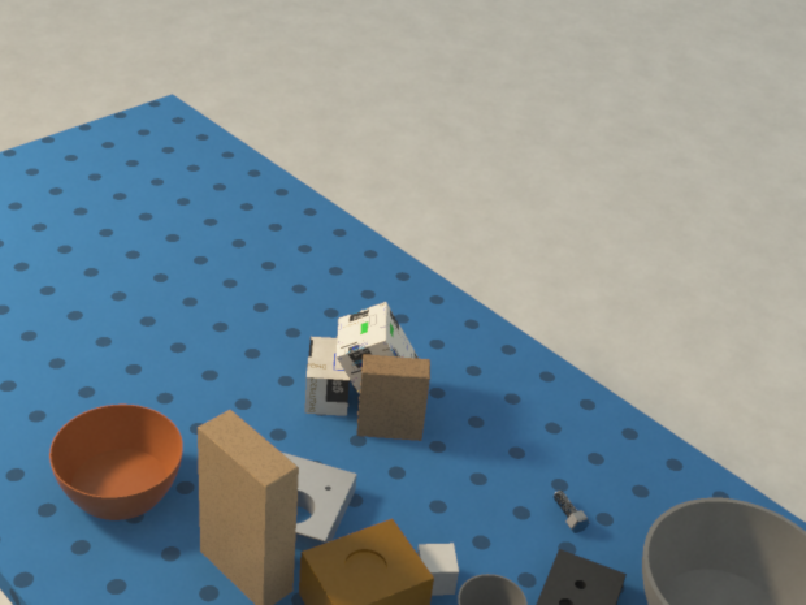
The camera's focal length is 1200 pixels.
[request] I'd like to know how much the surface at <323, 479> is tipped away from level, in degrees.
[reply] 1
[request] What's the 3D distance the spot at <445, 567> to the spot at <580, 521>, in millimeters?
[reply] 129
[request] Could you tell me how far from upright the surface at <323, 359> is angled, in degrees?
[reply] 90
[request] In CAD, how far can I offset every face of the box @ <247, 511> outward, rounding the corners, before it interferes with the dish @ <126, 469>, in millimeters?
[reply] 45
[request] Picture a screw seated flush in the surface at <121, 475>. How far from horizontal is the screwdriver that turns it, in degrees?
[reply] 90
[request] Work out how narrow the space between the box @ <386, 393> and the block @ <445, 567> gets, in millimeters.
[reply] 135
